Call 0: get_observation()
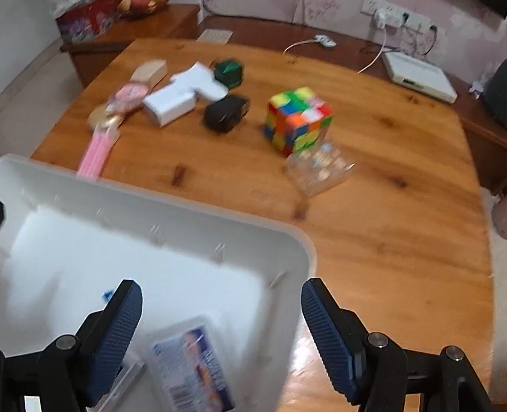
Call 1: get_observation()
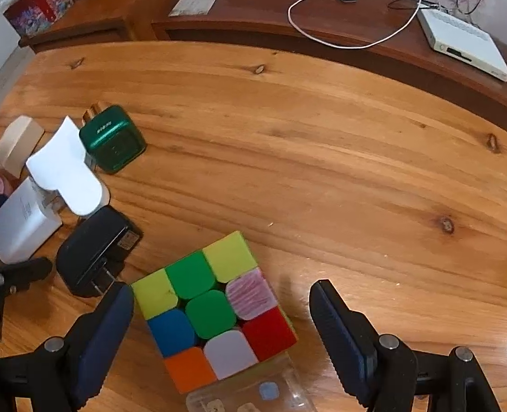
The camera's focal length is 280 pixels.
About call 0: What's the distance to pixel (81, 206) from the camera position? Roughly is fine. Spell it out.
two hundred forty-one millimetres

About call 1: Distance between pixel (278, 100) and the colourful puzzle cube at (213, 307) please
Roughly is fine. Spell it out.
one hundred fifty-nine millimetres

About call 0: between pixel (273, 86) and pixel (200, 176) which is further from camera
pixel (273, 86)

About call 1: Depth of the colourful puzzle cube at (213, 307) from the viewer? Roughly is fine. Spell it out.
one hundred eight millimetres

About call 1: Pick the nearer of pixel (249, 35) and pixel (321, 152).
pixel (321, 152)

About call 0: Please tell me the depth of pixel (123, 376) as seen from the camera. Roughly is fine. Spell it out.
one hundred ninety millimetres

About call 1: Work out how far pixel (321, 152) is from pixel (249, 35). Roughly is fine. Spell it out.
six hundred seventy-three millimetres

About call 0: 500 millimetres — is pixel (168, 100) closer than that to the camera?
yes

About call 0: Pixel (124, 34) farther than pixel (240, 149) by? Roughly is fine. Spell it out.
four hundred ninety-eight millimetres

